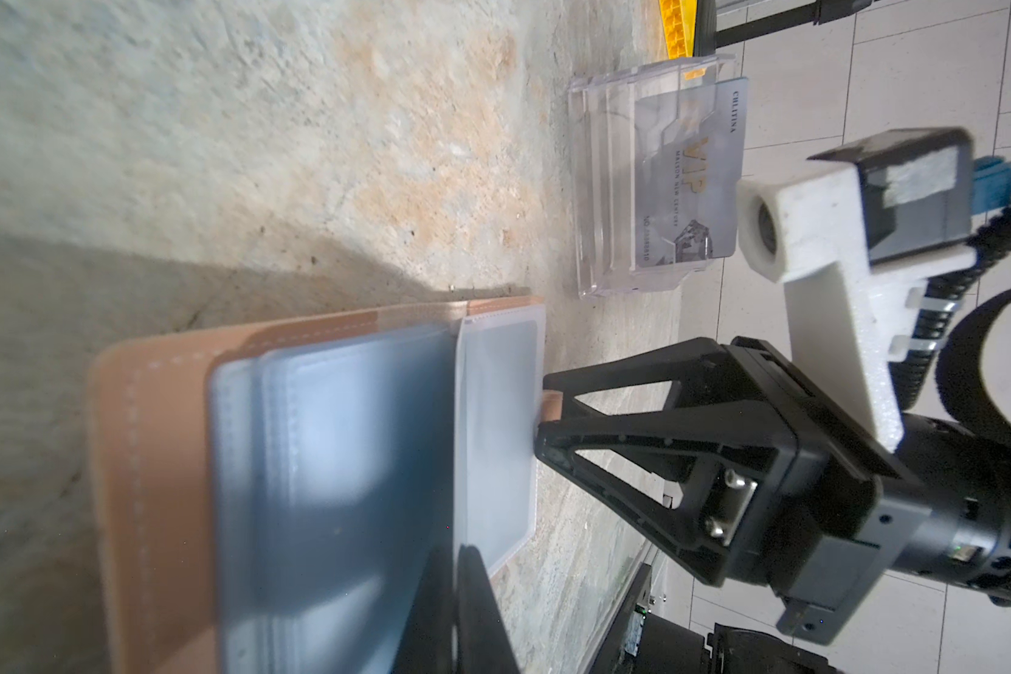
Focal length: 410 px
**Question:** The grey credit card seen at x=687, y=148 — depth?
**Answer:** Its depth is about 219mm.

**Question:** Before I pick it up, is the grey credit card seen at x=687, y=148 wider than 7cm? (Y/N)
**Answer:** N

